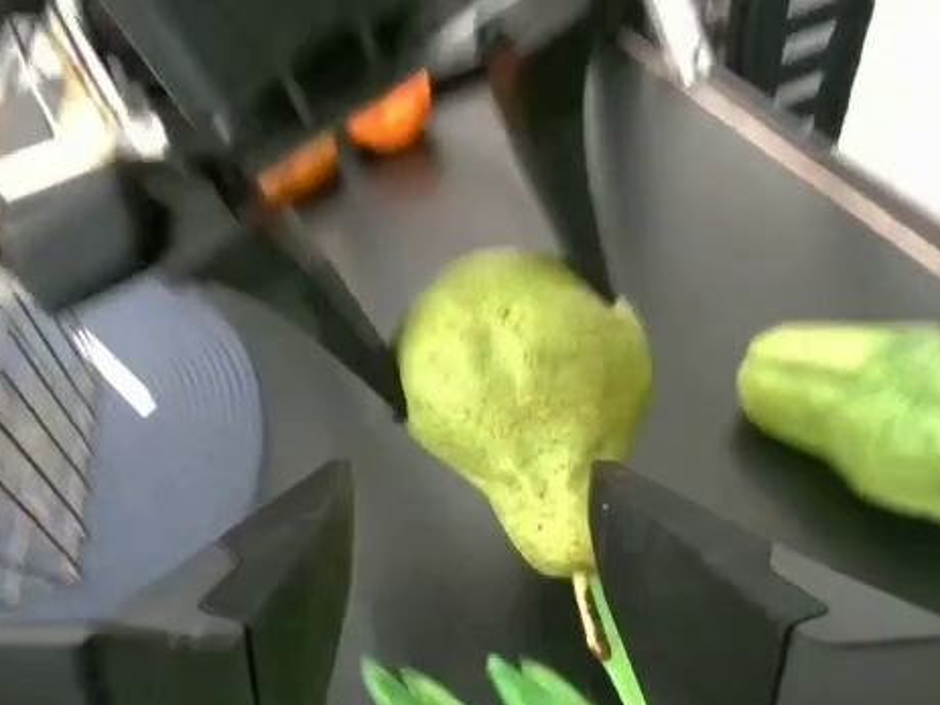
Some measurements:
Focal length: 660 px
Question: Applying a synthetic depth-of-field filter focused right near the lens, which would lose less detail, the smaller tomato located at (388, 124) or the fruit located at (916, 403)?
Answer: the fruit

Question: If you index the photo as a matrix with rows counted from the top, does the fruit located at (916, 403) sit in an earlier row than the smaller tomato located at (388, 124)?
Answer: no

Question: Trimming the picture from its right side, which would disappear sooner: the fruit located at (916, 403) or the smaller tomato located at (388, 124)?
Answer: the fruit

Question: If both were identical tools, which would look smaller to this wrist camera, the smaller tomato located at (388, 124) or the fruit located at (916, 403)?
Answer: the smaller tomato

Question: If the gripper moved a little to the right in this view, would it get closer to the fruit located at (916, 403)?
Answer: yes

